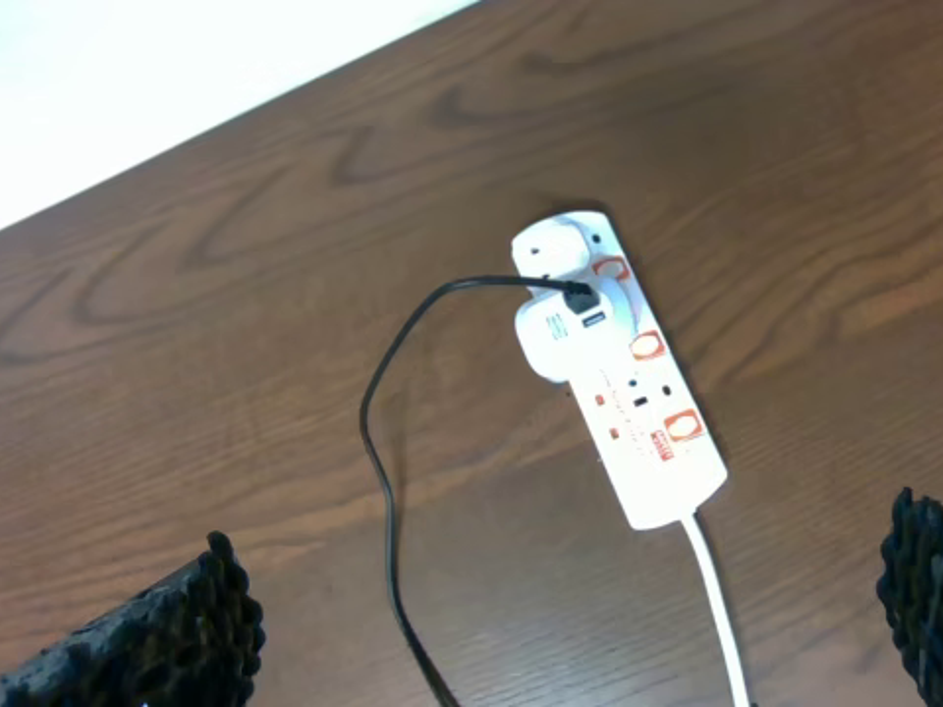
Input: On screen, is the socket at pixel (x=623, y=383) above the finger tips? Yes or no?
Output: yes
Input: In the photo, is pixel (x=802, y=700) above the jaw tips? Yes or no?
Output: no
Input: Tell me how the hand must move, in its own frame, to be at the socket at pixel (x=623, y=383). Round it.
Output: 2 inches right / 4 inches down / 11 inches forward
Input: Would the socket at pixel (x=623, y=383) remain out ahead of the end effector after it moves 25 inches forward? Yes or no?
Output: no
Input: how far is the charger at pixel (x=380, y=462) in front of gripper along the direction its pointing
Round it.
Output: about 12 inches
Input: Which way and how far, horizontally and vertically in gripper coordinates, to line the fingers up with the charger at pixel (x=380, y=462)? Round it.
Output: 5 inches left / 7 inches down
